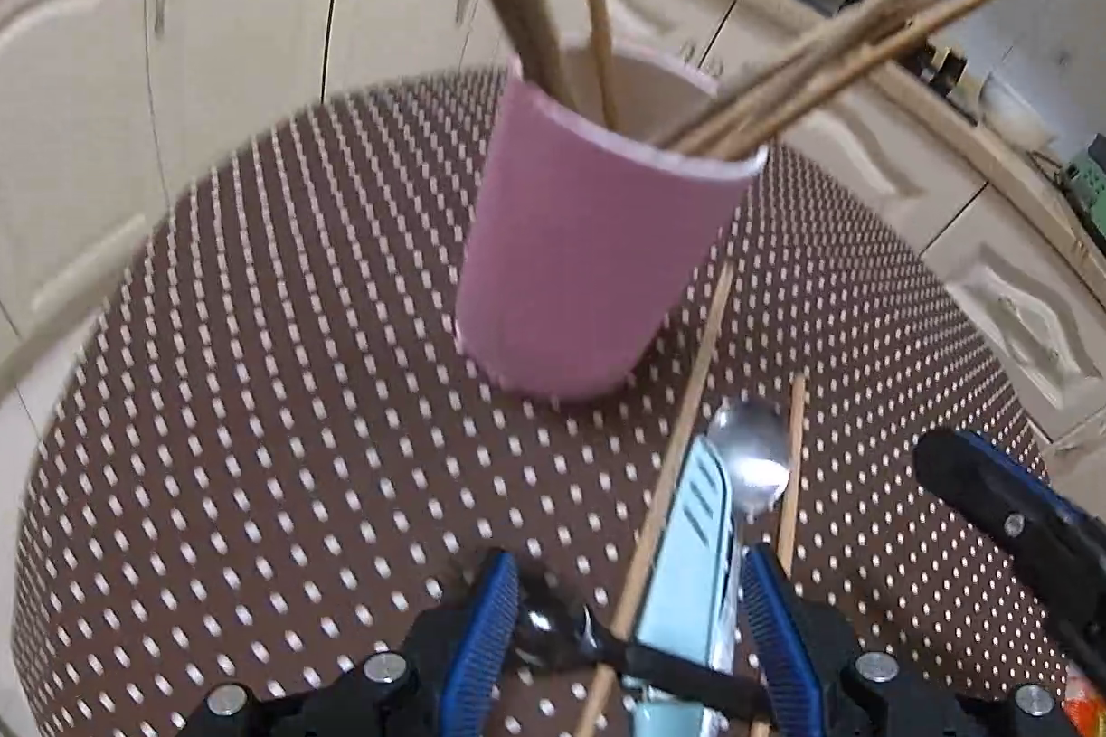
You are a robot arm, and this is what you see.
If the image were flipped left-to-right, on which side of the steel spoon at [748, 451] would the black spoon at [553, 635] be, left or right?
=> Right.
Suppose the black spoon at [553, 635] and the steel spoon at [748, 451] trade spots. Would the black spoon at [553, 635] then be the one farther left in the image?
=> No.
